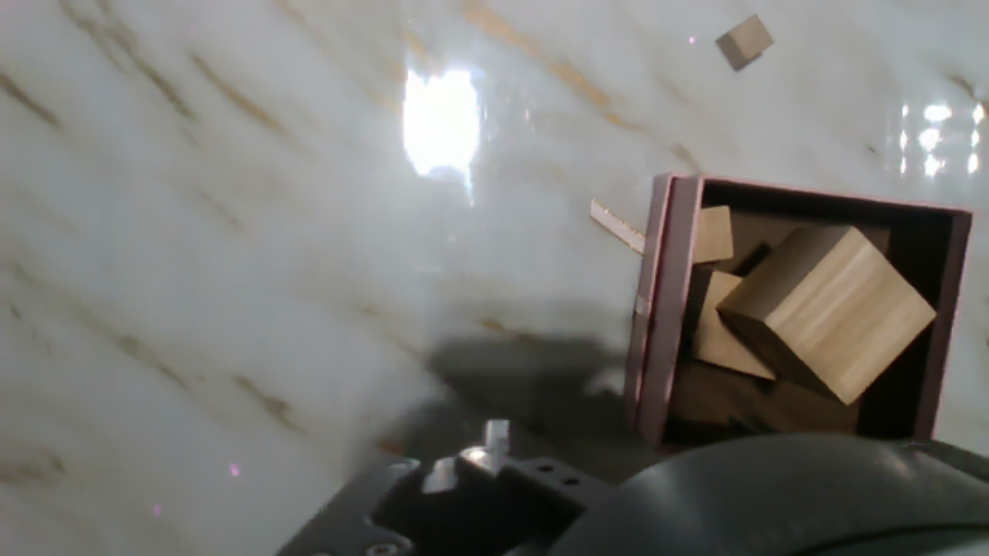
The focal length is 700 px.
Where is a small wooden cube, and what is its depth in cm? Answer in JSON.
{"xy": [825, 311], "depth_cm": 31.6}
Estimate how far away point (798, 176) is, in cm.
42.5
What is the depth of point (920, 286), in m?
0.386
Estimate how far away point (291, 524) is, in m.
0.427
